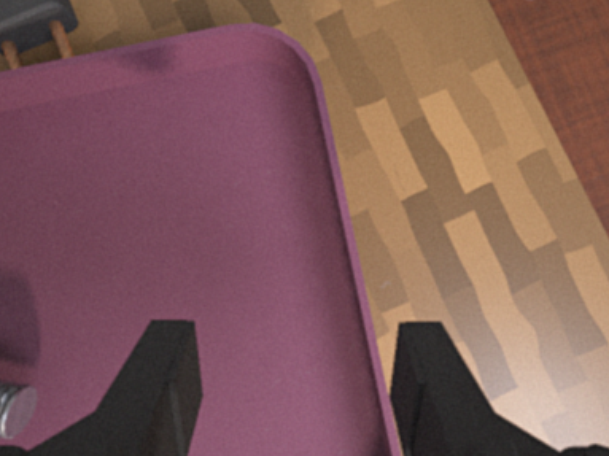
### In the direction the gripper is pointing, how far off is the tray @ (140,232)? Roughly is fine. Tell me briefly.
0.07 m in the pointing direction.

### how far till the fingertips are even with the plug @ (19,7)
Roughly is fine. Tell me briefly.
0.10 m forward.

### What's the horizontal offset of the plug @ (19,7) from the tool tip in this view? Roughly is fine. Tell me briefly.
0.10 m to the left to line up with the plug @ (19,7).

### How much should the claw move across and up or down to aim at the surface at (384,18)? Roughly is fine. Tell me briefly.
Needs 0.03 m to the right and 0.07 m up to point at the surface at (384,18).

